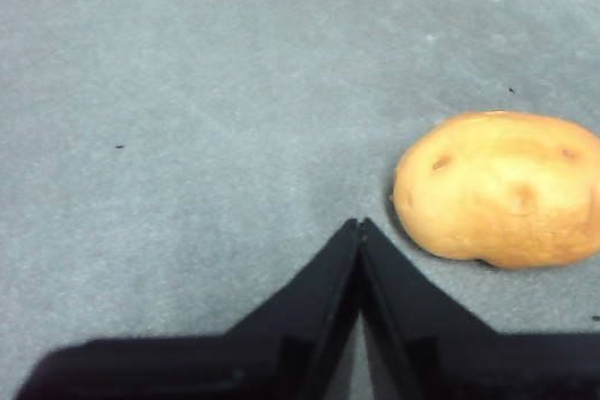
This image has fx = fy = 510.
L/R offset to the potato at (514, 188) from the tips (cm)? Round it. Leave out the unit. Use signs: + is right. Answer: 6
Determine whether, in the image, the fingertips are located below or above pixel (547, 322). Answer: above
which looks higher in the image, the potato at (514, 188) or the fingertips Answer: the potato at (514, 188)
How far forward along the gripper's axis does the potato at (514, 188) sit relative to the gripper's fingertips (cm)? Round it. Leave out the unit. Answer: 6
